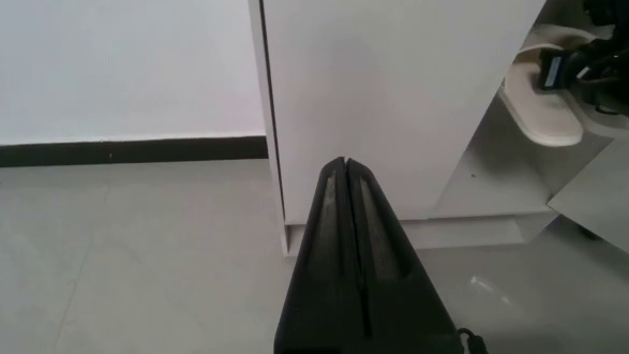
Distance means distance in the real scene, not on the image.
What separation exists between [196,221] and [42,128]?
40.4 cm

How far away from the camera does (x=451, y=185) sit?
2.241ft

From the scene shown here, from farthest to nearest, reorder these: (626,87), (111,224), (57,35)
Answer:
(111,224)
(57,35)
(626,87)

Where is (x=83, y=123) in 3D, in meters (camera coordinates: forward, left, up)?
(0.779, 0.521, 0.119)

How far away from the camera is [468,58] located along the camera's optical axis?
0.37 metres

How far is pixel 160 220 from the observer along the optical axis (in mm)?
794

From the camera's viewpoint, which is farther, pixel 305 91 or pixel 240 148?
pixel 240 148

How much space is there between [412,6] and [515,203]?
49.9 cm

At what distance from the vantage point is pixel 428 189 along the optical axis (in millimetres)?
564

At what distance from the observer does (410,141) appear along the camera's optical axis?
0.47 meters

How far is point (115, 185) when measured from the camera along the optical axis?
2.764ft

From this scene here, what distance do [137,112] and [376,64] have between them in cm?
60.1

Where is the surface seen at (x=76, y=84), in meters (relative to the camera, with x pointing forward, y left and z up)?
(0.703, 0.482, 0.188)

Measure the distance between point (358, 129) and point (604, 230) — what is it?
52.2 centimetres

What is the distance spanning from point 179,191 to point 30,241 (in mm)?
330

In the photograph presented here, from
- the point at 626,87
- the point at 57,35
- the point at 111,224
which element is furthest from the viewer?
the point at 111,224

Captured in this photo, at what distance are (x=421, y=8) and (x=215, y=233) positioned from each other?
2.051 feet

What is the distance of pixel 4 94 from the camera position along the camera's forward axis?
711 mm

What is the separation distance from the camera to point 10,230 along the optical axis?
0.77 m

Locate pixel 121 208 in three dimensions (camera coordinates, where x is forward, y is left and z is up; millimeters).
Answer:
(809, 452, -74)

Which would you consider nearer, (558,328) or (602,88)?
(602,88)

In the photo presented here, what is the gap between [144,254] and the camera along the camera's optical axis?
74.7 centimetres
